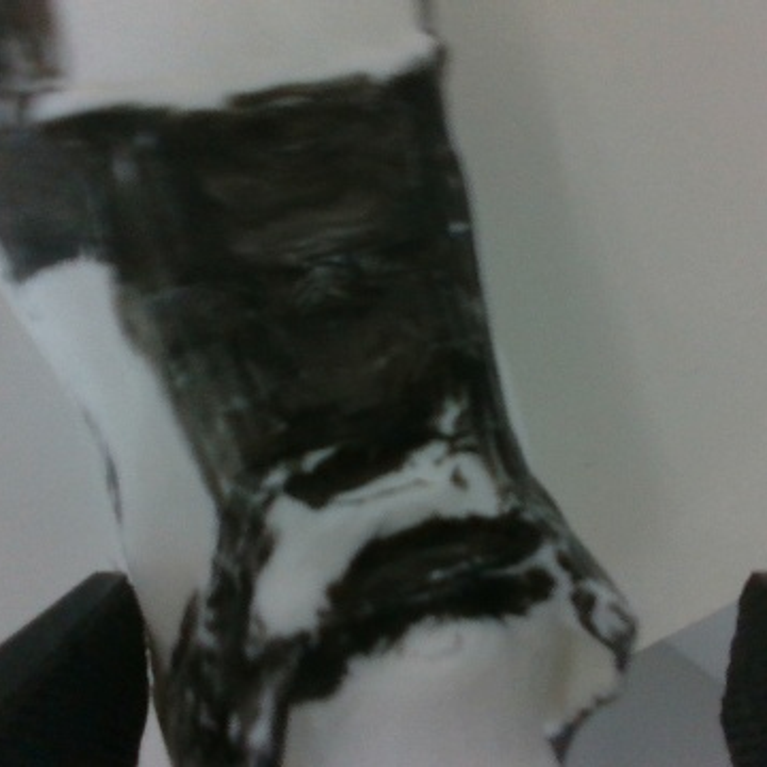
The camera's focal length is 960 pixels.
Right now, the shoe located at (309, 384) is 1.8 inches from the gripper tips.
